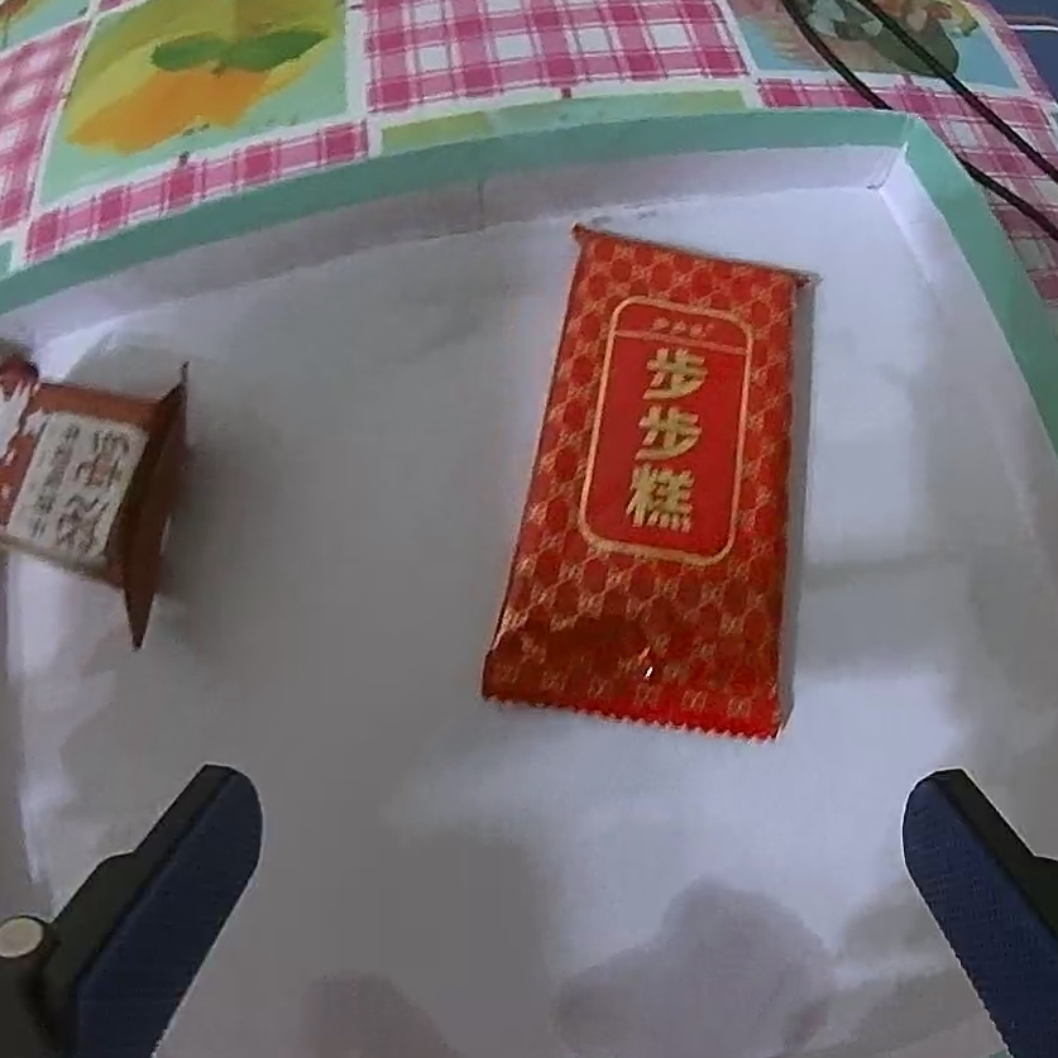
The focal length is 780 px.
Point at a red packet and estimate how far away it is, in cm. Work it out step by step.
Pixel: (649, 563)
Opposite edges: (535, 462), (787, 515)
Span in the image = √((787 - 535)² + (515 - 462)²) = 258 px
True span ≈ 5.5 cm
Depth = focal length · true span / span in the image = 780 · 5.5 / 258 = 16.6 cm
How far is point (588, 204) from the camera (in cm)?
19.5
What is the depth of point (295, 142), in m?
0.207
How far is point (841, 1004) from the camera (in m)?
0.141
